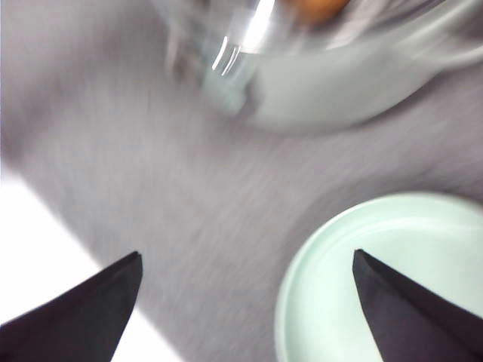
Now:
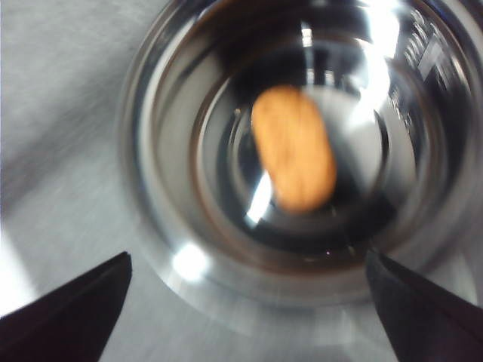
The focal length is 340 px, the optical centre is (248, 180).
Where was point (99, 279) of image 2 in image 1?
on the gripper
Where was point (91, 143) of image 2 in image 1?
[93, 66]
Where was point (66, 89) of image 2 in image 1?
[57, 27]
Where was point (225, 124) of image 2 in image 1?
out of view
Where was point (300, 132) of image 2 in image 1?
out of view
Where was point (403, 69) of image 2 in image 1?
out of view
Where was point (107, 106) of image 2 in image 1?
[103, 30]
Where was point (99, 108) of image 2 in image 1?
[95, 34]
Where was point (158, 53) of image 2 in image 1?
out of view
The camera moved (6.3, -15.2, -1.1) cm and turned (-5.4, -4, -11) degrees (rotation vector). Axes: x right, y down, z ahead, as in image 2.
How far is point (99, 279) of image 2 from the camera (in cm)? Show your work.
In image 1: it moves with the camera, so can't triangulate
Depth ~ 9.3 cm
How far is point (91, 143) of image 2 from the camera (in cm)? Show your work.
In image 1: (93, 66)
Lens distortion: small
With the camera's turn undone = (93, 66) rotated by (5.4, 4, 11) degrees = (143, 7)
Disparity in y = 7 - 143 = -136 px
Pixels from centre = 7 - 180 = -173 px
Depth = (focal length * move down - pixels from centre * move ahead) / disparity = (340 * (-15.2) - (-173) * (-1.1)) / (-136) = (-5168 - 190.3) / (-136) = -5358.3 / (-136) = 39.4 cm
